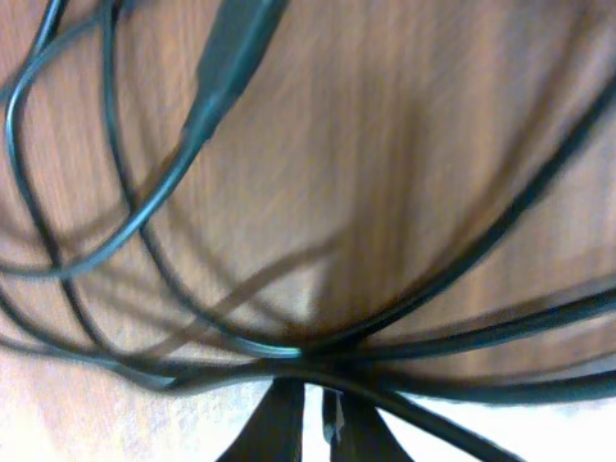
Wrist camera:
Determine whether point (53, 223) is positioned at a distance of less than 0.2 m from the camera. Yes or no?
Yes
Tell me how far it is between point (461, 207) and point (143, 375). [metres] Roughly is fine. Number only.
0.12
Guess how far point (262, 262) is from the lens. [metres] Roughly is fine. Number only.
0.10
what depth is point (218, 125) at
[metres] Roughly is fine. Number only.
0.10
